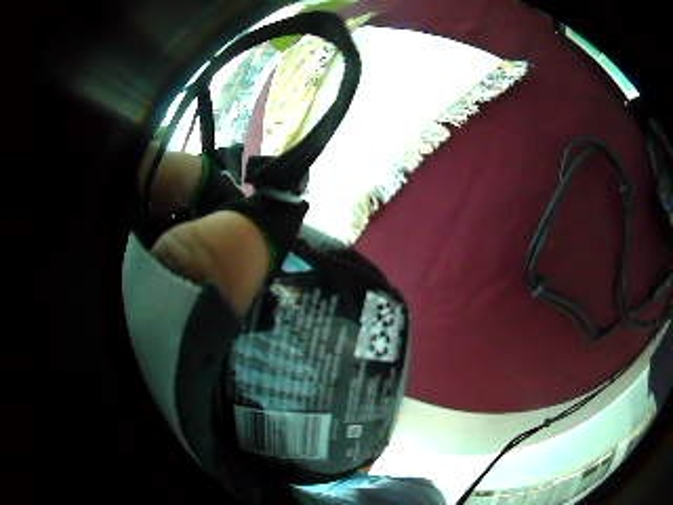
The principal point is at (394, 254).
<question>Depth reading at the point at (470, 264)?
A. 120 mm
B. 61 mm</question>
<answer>A</answer>
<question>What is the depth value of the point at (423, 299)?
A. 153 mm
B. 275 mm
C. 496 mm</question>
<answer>A</answer>
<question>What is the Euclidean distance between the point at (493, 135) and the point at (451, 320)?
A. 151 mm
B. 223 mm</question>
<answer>A</answer>
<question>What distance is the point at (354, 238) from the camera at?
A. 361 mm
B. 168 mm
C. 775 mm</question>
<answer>B</answer>
